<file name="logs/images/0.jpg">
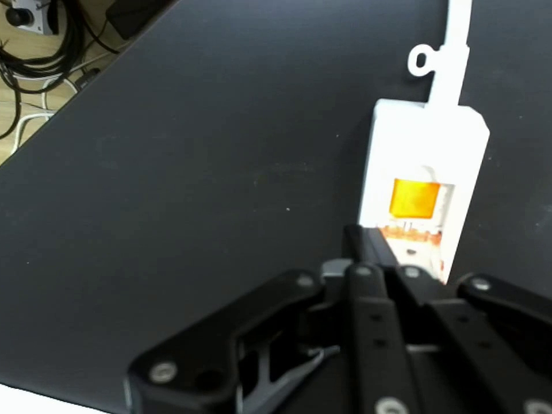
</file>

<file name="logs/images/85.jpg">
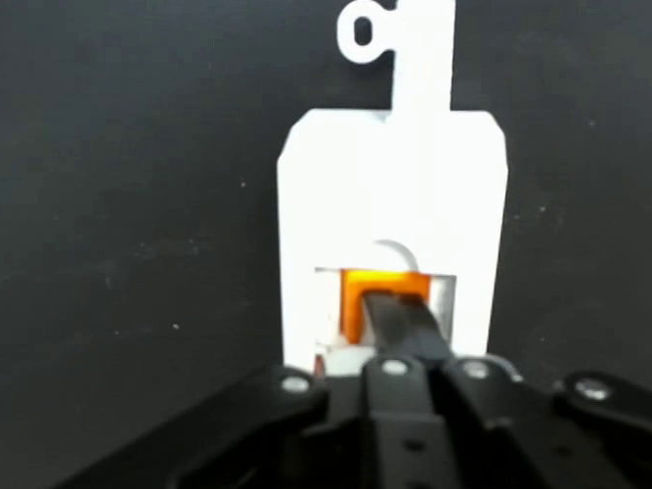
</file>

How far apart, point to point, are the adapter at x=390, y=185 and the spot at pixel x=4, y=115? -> About 0.122 m.
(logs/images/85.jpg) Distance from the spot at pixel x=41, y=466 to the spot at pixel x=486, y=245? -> About 0.198 m.
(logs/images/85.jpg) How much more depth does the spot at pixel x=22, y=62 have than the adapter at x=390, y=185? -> About 0.039 m.
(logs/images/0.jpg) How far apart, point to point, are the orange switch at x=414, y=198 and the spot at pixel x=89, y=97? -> About 0.198 m.
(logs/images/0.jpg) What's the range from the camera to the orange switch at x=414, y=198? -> About 0.203 m.
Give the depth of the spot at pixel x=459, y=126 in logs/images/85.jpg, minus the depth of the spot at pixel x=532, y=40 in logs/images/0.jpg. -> -0.027 m.
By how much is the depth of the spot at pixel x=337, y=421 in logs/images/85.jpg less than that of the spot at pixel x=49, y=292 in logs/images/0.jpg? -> 0.225 m.
